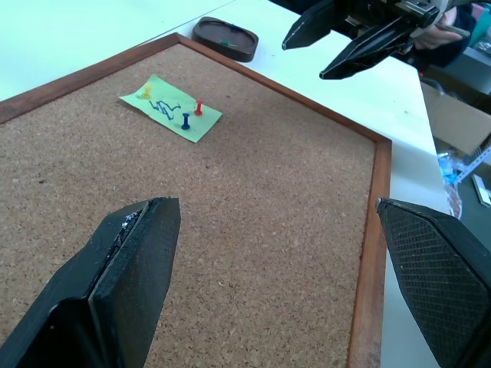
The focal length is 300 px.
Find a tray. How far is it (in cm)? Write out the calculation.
Position in the image: (224, 37)
Endpoints: (194, 26), (255, 51)
Apparent size = √((255 - 194)² + (51 - 26)²) = 66 px
Real size ≈ 8.7 cm
Distance from the camera = focal length × real size / apparent size = 300 × 8.7 / 66 = 39.5 cm
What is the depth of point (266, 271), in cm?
18.6
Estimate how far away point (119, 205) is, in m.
0.19
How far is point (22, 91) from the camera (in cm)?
22.9
